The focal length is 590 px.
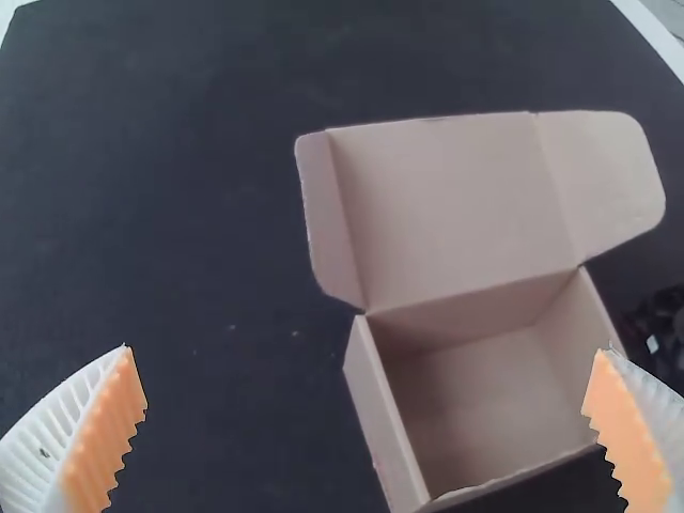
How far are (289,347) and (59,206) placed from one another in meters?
0.261

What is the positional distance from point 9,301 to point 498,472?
42.6 centimetres

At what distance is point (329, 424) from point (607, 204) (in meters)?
0.250

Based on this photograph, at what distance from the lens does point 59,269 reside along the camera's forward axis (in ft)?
1.461

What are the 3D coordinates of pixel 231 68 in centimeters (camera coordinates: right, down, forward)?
(-15.4, -22.3, 61.4)

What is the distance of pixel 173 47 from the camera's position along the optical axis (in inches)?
24.69

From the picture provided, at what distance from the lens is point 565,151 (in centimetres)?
39.8

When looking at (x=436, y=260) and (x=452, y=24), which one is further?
(x=452, y=24)

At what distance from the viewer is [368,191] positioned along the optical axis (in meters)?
0.379

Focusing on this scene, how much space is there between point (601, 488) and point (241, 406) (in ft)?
0.945

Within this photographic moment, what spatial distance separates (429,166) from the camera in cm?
39.4

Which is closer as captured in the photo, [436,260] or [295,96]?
[436,260]

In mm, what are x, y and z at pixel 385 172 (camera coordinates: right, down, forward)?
(11, -62, 386)

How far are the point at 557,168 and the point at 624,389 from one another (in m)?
0.325

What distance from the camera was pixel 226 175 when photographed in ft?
1.723

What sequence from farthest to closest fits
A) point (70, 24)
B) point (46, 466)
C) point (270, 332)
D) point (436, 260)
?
point (70, 24), point (270, 332), point (436, 260), point (46, 466)

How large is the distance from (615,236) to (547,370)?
0.141 metres

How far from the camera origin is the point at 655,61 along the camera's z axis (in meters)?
0.788

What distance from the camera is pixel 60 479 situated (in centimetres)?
8.2

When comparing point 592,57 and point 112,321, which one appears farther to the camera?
point 592,57

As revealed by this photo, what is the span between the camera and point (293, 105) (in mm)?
590

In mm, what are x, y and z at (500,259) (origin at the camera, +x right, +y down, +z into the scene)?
(88, -5, 387)

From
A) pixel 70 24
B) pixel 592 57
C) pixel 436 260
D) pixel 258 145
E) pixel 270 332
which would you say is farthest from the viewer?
pixel 592 57
